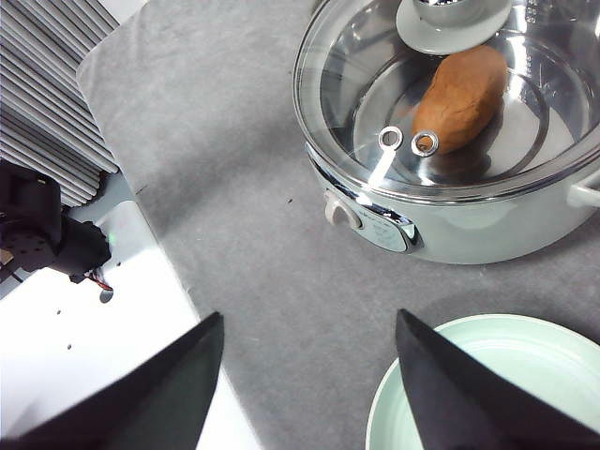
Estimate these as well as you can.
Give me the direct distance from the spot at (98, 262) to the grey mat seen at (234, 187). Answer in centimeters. About 18.7 cm.
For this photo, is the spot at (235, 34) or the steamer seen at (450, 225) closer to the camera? The steamer seen at (450, 225).
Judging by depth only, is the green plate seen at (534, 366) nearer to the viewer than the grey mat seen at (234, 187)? Yes.
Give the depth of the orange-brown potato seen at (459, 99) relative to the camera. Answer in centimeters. About 31.8 cm.
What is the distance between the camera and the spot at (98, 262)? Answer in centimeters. About 50.8 cm.
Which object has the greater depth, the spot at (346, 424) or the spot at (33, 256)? The spot at (33, 256).
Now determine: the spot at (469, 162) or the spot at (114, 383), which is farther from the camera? The spot at (469, 162).
